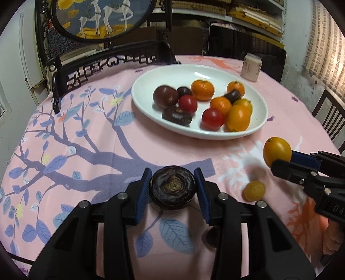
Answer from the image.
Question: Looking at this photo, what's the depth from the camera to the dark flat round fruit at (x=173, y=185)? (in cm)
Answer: 10.2

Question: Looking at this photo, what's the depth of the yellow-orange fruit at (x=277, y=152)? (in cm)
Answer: 10.5

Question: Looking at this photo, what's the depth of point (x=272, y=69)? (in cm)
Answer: 111.5

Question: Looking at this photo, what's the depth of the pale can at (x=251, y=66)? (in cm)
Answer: 33.0

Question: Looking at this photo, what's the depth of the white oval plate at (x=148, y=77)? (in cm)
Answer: 26.1

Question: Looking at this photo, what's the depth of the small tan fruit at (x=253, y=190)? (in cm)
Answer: 11.8

